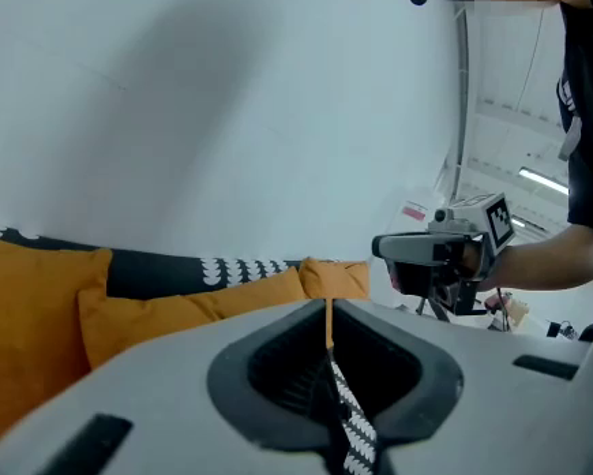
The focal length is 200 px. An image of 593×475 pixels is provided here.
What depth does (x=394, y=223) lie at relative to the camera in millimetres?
1384

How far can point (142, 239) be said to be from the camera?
40.1 cm

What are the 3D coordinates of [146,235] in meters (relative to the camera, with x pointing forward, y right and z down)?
(0.404, -0.320, 0.005)

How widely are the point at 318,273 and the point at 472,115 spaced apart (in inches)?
105.49

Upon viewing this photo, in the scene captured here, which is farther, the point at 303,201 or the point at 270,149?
the point at 303,201

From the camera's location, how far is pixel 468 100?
1.438 metres

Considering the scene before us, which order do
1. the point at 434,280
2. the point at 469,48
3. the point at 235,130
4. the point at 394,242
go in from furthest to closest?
the point at 469,48
the point at 235,130
the point at 434,280
the point at 394,242

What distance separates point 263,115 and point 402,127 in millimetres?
879

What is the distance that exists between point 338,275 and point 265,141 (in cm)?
52.2

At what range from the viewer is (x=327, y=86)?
0.497 m

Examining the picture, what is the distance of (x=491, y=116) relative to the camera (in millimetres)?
1438

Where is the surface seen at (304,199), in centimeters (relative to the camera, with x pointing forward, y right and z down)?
(67.8, 2.6, -12.5)

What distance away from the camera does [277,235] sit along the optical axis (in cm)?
67.5

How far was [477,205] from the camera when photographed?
18.6 centimetres

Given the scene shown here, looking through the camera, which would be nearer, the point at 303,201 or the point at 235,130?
the point at 235,130

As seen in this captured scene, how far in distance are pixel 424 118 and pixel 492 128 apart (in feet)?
6.427

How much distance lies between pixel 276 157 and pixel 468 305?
51.5 cm

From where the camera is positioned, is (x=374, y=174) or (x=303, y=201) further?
(x=374, y=174)

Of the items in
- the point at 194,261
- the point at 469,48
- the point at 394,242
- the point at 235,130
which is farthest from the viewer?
the point at 469,48

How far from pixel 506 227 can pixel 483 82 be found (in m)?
2.514

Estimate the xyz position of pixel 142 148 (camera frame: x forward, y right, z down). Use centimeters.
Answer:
(31.8, -29.0, -15.0)

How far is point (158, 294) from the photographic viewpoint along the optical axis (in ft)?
1.297

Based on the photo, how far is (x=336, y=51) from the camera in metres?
0.441
